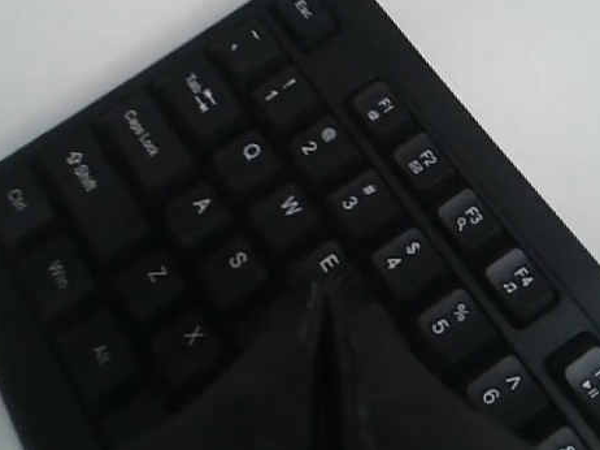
<question>Please find the distance between the keyboard at [295, 141] and the gripper's fingertips.
1: 14.5 centimeters
2: 6.8 centimeters</question>
<answer>2: 6.8 centimeters</answer>
